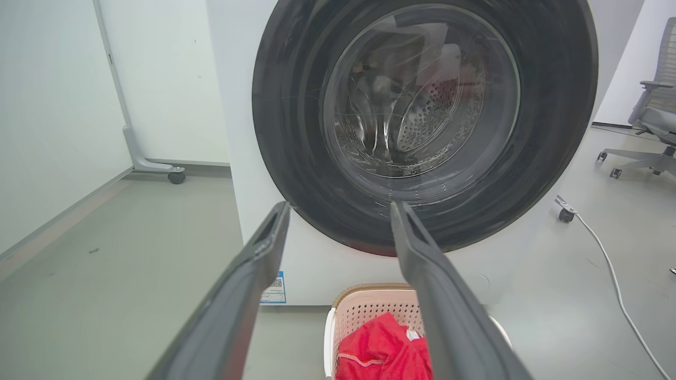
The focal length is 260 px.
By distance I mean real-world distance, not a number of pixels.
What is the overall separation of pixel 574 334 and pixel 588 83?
2.228ft

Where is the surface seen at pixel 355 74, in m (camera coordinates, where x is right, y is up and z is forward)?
(0.022, 0.187, 0.370)

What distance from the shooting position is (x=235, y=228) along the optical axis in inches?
34.10

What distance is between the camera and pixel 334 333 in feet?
1.48

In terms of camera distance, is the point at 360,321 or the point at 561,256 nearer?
the point at 360,321

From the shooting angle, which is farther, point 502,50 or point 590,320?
point 590,320

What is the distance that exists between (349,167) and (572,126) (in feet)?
1.14

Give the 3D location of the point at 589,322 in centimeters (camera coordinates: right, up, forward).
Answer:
(71.8, -34.5, 70.0)

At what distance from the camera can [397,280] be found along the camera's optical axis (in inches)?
22.50

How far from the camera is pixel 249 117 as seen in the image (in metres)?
0.39

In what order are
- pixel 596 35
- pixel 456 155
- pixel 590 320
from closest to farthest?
pixel 596 35 < pixel 456 155 < pixel 590 320

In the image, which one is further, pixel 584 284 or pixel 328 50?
pixel 584 284

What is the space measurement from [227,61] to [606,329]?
44.15 inches

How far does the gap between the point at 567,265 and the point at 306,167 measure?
1042 millimetres

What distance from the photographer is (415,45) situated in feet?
1.15

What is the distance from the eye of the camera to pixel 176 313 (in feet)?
1.92

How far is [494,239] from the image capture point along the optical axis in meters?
0.52

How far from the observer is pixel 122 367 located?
474 mm

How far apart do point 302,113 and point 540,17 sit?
32.8cm

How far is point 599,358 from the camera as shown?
0.61 meters

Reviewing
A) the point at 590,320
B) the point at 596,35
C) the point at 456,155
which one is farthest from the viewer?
the point at 590,320

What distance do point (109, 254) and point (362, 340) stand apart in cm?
75.1

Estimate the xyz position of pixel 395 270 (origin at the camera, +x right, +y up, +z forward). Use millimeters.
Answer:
(121, -147, 556)
